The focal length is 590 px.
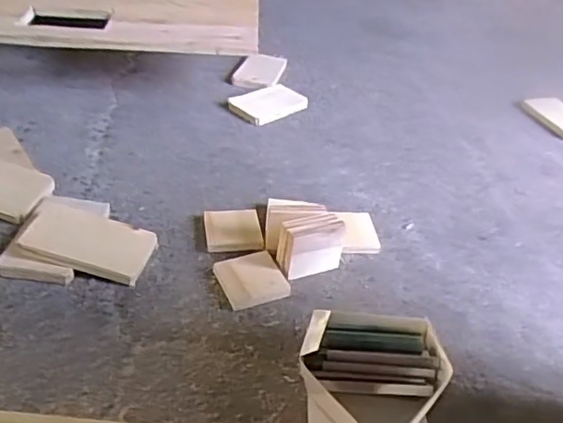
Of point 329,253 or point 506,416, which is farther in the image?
point 329,253

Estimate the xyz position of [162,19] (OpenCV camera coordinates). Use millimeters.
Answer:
(-212, -342, 1044)

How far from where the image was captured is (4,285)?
2.278 feet

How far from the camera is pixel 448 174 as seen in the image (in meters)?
0.964

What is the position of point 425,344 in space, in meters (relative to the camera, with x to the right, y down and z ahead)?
(0.151, 0.139, 0.612)

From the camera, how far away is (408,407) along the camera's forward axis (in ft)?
1.974

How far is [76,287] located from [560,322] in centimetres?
59.5

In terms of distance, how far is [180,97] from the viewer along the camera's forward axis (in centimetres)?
110.2

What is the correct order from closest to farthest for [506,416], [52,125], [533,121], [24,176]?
[506,416] < [24,176] < [52,125] < [533,121]

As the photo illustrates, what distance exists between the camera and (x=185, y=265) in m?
0.740

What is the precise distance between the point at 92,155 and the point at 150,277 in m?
0.294

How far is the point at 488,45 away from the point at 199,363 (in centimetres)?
117.8

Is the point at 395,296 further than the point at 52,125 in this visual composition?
No

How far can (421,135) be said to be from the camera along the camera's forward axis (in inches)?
41.52

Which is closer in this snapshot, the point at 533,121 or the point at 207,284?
the point at 207,284

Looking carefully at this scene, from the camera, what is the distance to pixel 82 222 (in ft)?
2.429

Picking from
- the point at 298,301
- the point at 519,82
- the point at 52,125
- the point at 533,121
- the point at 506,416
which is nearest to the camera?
the point at 506,416

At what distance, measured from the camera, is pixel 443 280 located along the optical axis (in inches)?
30.32

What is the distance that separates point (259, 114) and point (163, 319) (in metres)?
0.475

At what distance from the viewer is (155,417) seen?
0.574 metres

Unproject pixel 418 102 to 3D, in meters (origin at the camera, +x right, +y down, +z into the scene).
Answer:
(0.269, -0.213, 1.147)

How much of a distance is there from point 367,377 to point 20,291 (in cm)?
41.4

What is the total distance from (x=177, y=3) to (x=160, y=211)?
1.539 ft
